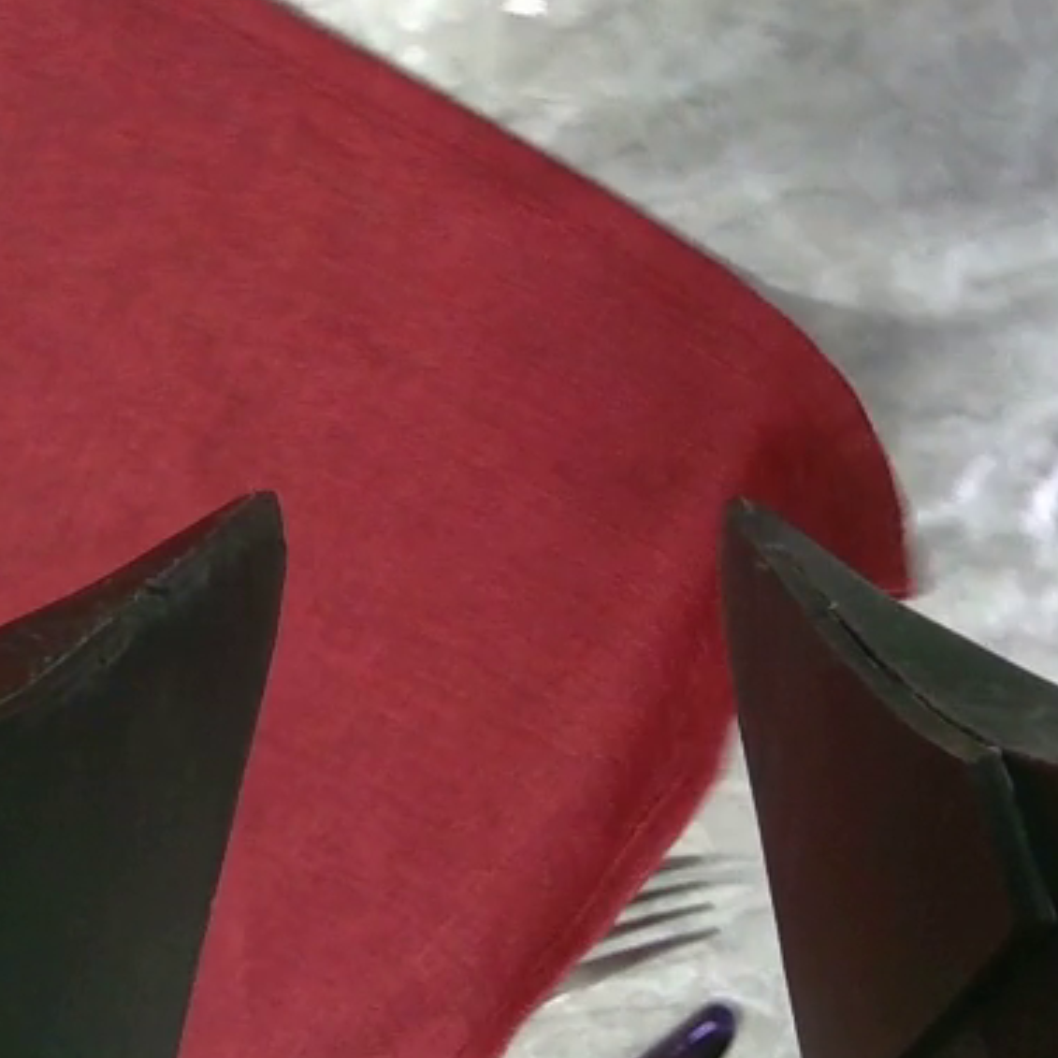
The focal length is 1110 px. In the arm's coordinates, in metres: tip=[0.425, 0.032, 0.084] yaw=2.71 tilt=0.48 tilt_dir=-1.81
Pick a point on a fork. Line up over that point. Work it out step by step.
Fork: pixel (644, 919)
Spot straight below the gripper: (547, 345)
Offset right in the picture ≈ 0.024 m
Offset up in the picture ≈ -0.154 m
Picture right, in the arm's axes = (cos(yaw), sin(yaw)) = (cos(2.71), sin(2.71)) = (-0.908, 0.418)
Picture up, in the arm's axes = (-sin(yaw), cos(yaw)) = (-0.418, -0.908)
Move = offset right × picture right + offset up × picture up = 0.024 × (-0.908, 0.418) + (-0.154) × (-0.418, -0.908) = (0.043, 0.150) m
New position = tip + move = (0.425, 0.032) + (0.043, 0.150) = (0.468, 0.182) m
Length of the move = √(0.043² + 0.150²) = 0.156 m
Lined up before moving (within 0.02 m)? 0.156 ≥ 0.02, so no
